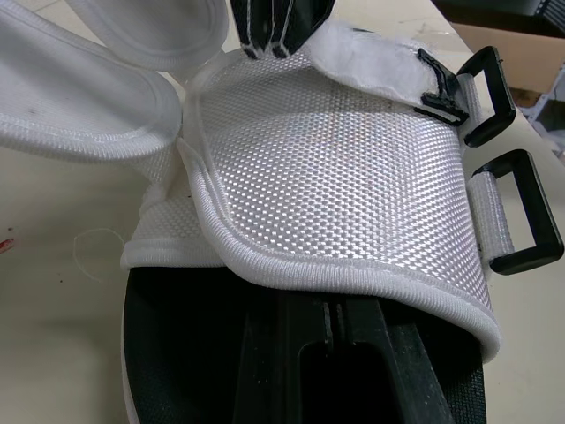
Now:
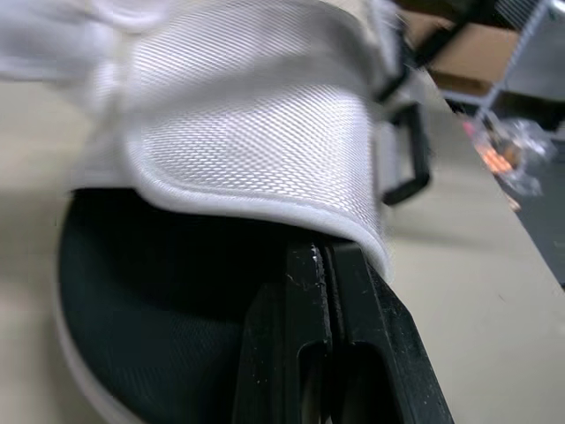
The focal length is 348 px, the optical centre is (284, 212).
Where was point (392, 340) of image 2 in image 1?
on the gripper
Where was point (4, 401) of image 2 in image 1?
out of view
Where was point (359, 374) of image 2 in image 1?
on the gripper
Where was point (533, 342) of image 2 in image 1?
out of view
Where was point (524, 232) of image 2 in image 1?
out of view
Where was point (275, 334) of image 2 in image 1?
on the gripper
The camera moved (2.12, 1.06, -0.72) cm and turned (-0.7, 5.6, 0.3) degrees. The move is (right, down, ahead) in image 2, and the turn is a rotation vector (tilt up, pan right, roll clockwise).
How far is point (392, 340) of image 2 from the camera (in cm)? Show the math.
Match in image 1: it moves with the camera, so can't triangulate
Depth by eye: about 5.9 cm
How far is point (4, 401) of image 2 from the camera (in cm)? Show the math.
Match in image 1: out of view, so can't triangulate
Depth by eye: about 8.4 cm
